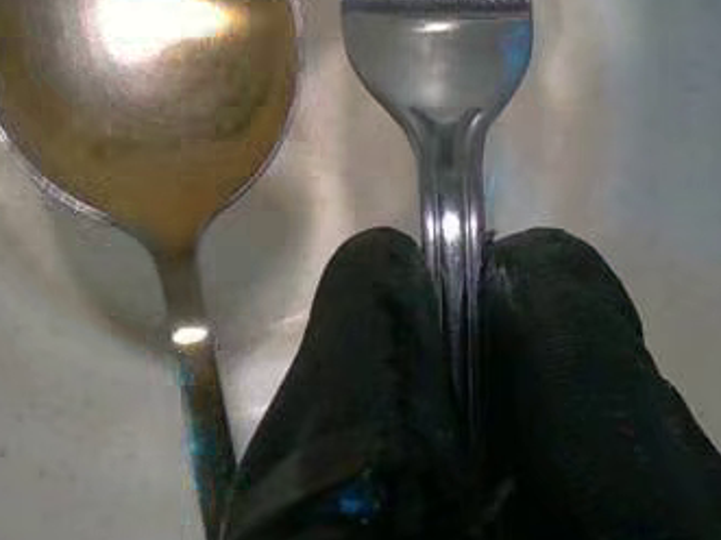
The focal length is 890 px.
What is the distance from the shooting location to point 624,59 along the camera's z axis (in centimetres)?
12.8

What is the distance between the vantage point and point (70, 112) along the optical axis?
0.364 ft

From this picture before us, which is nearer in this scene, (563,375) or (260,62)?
(563,375)

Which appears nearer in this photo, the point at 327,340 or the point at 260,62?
the point at 327,340

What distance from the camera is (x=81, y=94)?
0.363 ft

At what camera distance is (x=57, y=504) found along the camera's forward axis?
124 millimetres

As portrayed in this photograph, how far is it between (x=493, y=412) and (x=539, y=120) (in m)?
0.07

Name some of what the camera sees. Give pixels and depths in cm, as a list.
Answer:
- spoon (131, 14): 10.9 cm

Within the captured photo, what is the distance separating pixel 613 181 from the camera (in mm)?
129

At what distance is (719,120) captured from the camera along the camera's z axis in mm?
122

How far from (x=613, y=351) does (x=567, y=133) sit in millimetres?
66

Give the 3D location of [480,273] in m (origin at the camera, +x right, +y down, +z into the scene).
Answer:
(0.013, 0.000, 0.093)

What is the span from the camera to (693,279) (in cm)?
12.1

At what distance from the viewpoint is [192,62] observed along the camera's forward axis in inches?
4.39

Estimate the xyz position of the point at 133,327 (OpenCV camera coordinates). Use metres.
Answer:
(-0.032, 0.008, 0.129)

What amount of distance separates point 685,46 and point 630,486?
0.08 metres

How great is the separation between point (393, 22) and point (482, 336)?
0.142 feet

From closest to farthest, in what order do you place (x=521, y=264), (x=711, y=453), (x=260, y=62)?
(x=711, y=453)
(x=521, y=264)
(x=260, y=62)
